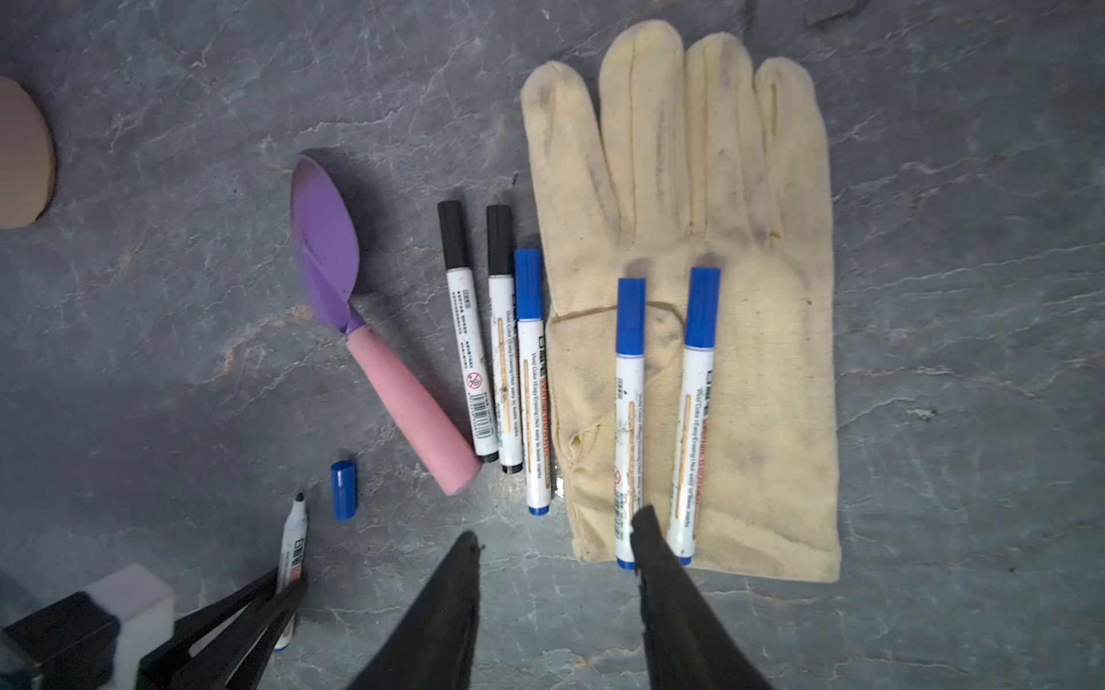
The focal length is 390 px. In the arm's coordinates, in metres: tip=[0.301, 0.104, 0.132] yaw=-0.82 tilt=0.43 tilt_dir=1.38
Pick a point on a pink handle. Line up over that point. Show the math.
Pink handle: at (443, 449)
Where the gripper would land: (610, 410)
Gap right in the image ≈ -0.090 m
Gap up in the image ≈ -0.024 m
Image right, in the arm's axes = (cos(yaw), sin(yaw)) = (cos(-0.82), sin(-0.82)) = (0.682, -0.731)
Image up, in the arm's axes = (-sin(yaw), cos(yaw)) = (0.731, 0.682)
Move = gap right * image right + gap up * image up = -0.090 * (0.682, -0.731) + (-0.024) * (0.731, 0.682) = (-0.079, 0.049) m
Goal = tip + move = (0.301, 0.104) + (-0.079, 0.049) = (0.222, 0.153) m
Length of the move = sqrt((-0.079)^2 + 0.049^2) = 0.093 m
Lined up to begin with (within 0.02 m)? 0.093 >= 0.02, so no
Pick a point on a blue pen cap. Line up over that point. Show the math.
Blue pen cap: at (527, 257)
Where the gripper would land: (610, 410)
Gap right in the image ≈ -0.044 m
Gap up in the image ≈ 0.073 m
Image right, in the arm's axes = (cos(yaw), sin(yaw)) = (cos(-0.82), sin(-0.82)) = (0.682, -0.731)
Image up, in the arm's axes = (-sin(yaw), cos(yaw)) = (0.731, 0.682)
Move = gap right * image right + gap up * image up = -0.044 * (0.682, -0.731) + 0.073 * (0.731, 0.682) = (0.023, 0.082) m
Goal = tip + move = (0.301, 0.104) + (0.023, 0.082) = (0.324, 0.186) m
Length of the move = sqrt(0.023^2 + 0.082^2) = 0.085 m
Lined up to begin with (within 0.02 m)? 0.085 >= 0.02, so no
